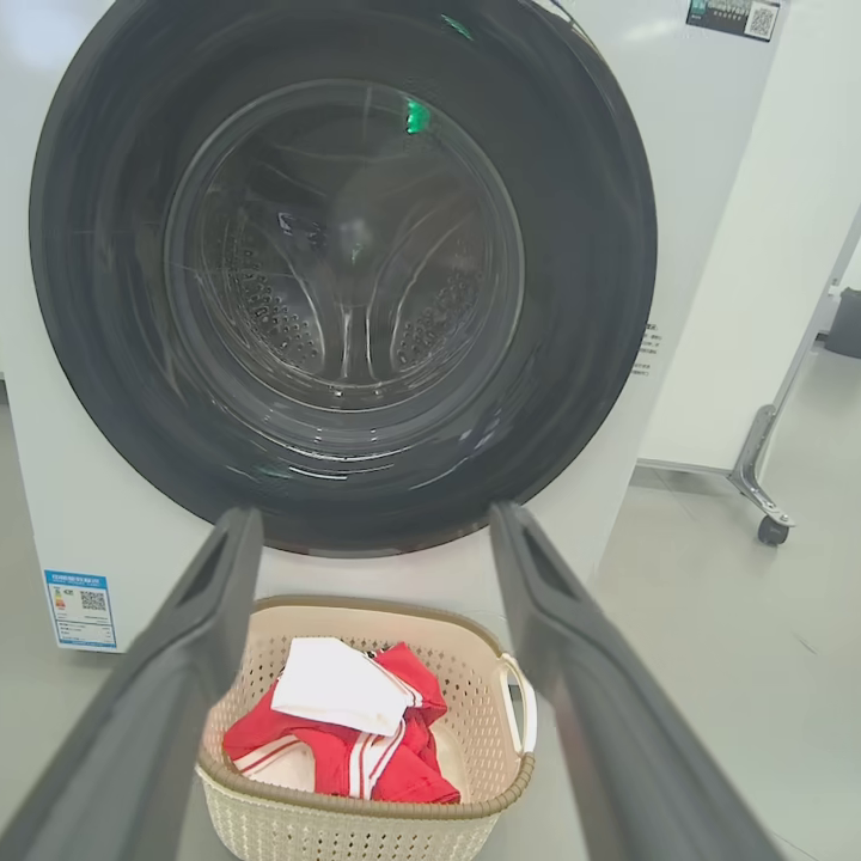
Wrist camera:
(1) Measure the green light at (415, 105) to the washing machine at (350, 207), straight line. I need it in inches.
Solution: About 3.9 in.
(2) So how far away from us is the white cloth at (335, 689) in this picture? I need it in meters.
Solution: About 0.531 m.
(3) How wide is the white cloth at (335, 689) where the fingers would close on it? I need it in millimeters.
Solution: About 71 mm.
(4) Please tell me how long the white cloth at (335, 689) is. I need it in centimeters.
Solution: About 13.2 cm.
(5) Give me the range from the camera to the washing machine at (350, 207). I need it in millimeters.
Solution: About 501 mm.
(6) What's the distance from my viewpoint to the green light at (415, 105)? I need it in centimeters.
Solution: About 42.8 cm.
